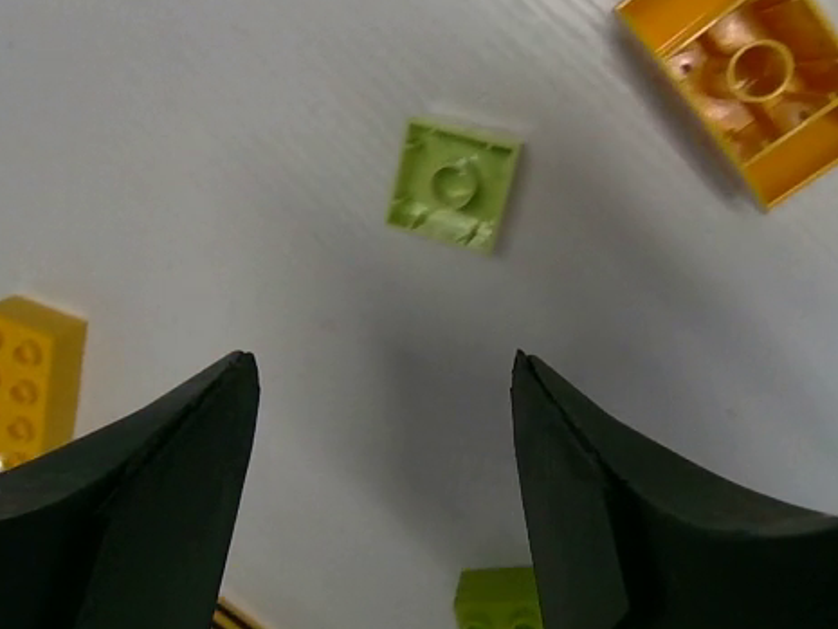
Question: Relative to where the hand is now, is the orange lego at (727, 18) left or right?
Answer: right

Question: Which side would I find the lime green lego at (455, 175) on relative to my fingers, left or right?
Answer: right

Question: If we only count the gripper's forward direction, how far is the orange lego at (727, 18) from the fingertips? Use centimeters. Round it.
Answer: 7

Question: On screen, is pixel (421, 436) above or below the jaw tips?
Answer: below

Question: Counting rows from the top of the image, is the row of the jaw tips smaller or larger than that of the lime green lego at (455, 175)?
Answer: larger

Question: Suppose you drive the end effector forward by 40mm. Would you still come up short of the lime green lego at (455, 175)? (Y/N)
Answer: Y

